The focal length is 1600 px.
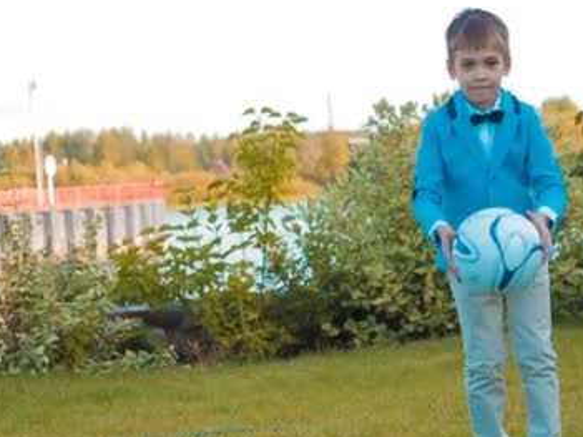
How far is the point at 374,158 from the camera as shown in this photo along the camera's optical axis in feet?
35.2

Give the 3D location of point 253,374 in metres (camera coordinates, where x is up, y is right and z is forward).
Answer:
(-0.86, -0.21, 8.77)

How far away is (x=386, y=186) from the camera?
34.6ft

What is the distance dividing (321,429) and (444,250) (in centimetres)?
187

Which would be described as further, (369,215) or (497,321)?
(369,215)

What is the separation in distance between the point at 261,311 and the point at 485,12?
205 inches

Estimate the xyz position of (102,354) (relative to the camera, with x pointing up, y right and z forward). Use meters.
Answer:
(-0.81, -1.13, 9.57)

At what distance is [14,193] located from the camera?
10004mm

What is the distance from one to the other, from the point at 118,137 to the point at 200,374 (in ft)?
114

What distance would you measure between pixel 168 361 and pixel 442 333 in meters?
1.78

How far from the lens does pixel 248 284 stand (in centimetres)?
986

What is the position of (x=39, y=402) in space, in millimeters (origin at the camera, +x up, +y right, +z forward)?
(-920, -1260, 8015)

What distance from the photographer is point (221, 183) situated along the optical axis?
33.8 feet

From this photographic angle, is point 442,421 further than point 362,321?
No

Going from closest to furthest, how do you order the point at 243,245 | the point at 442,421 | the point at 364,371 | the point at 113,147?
1. the point at 442,421
2. the point at 364,371
3. the point at 243,245
4. the point at 113,147

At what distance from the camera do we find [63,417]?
297 inches

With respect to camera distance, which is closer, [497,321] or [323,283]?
[497,321]

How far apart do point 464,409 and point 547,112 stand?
528cm

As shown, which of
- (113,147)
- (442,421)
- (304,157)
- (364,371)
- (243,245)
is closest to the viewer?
(442,421)

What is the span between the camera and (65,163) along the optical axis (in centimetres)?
4883

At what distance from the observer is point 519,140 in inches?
198

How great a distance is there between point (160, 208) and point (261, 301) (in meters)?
36.8

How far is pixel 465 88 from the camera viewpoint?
16.5 ft
